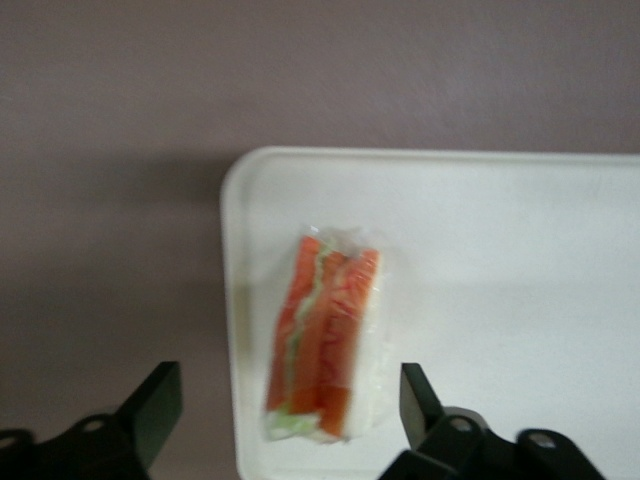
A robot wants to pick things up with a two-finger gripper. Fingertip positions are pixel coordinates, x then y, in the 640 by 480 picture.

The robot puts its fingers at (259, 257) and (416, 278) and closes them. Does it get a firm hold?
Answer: No

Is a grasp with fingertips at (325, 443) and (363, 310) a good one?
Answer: Yes

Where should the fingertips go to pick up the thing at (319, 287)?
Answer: [[232, 340], [404, 382]]

